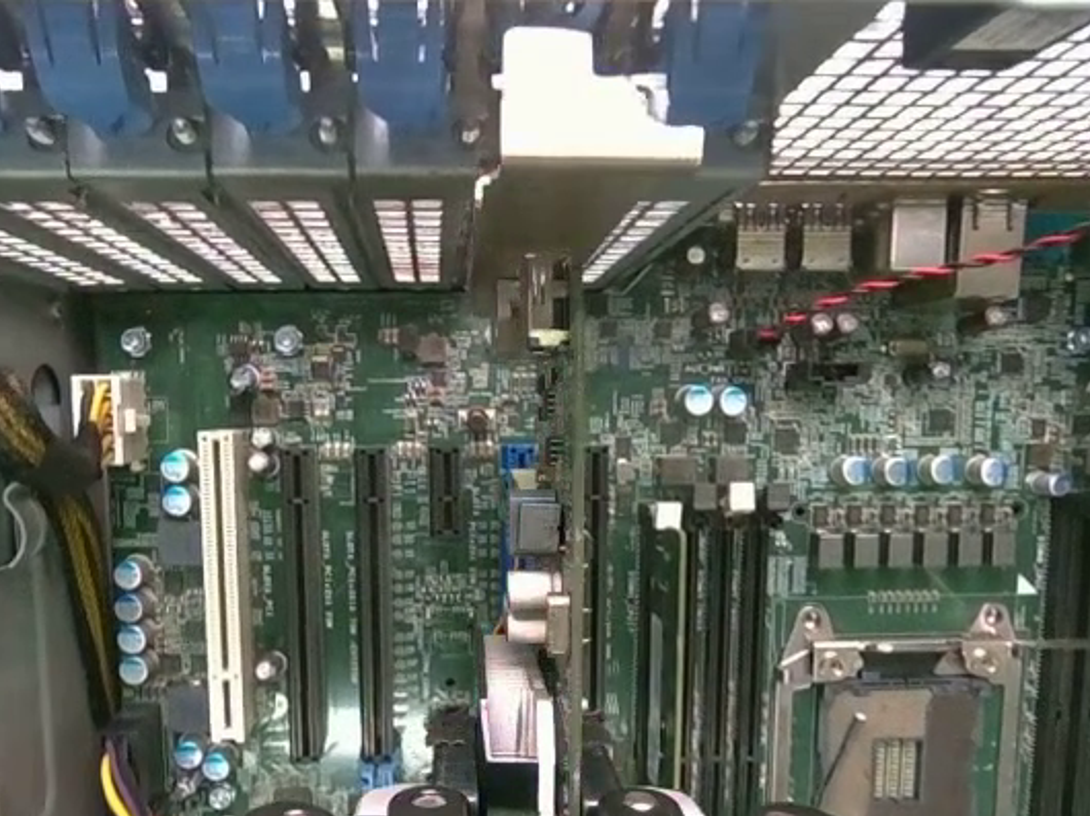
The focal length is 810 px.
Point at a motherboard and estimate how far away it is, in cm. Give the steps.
Pixel: (823, 484)
Endpoints: (109, 508), (1048, 558)
Size in pixels = sqrt((1048 - 109)^2 + (558 - 508)^2) = 940 px
True size: about 27.4 cm
Distance from the camera = focal length * true size / size in pixels = 810 * 27.4 / 940 = 23.6 cm
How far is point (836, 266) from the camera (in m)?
0.211
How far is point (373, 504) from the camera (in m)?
0.222
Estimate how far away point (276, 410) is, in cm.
22.5
